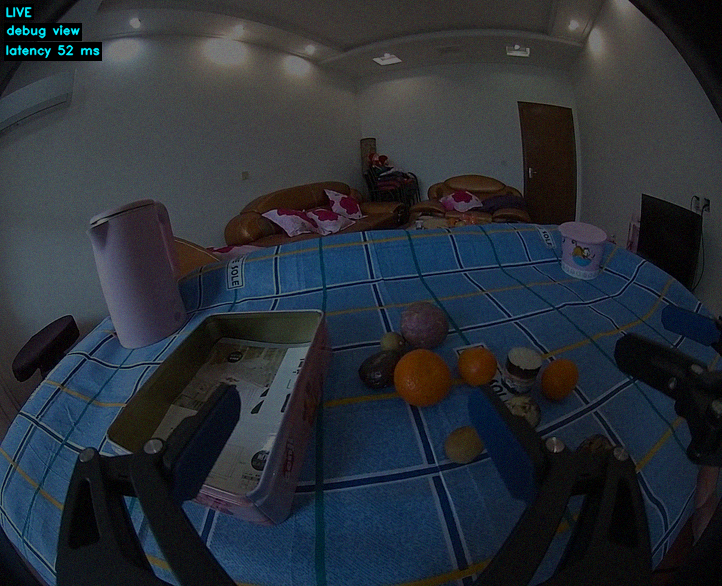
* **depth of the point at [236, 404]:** 0.1m
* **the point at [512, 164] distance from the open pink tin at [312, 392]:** 4.4m
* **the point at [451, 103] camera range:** 3.2m
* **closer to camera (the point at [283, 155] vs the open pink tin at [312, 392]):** the open pink tin at [312, 392]
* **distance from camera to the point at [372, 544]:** 0.1m
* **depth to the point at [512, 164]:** 3.2m
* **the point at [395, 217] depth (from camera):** 3.3m
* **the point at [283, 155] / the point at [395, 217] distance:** 1.6m
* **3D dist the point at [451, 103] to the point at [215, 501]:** 4.7m
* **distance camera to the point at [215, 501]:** 0.1m
